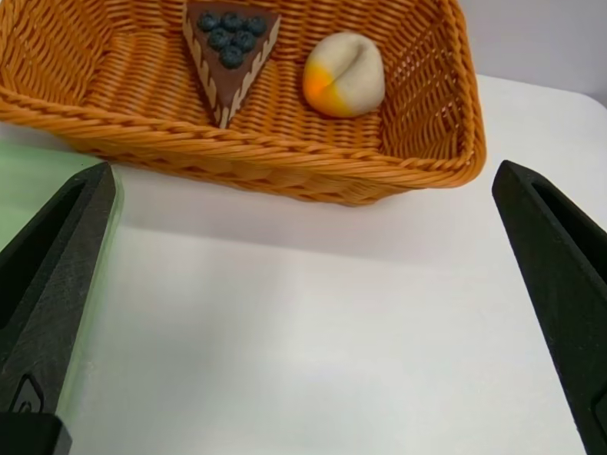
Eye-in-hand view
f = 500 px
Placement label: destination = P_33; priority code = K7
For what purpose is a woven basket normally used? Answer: Holding or carrying items
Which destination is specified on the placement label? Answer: The specified destination is P_33.
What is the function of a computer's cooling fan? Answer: A cooling fan moves air through the computer to prevent its components from overheating.
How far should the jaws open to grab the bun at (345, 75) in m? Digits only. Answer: 0.059
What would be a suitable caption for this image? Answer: Gripper above a white table beside a basket of food items
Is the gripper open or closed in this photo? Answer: The gripper is open.
